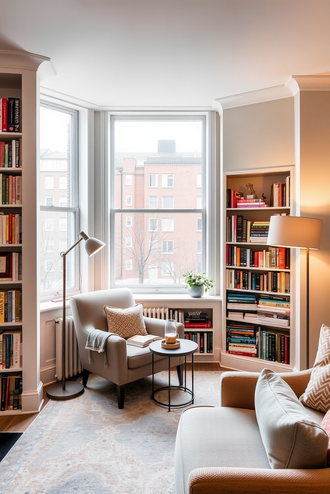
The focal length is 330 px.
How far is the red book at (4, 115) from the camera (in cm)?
279.1
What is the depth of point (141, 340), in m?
3.10
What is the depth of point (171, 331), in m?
2.82
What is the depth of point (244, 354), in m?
3.63
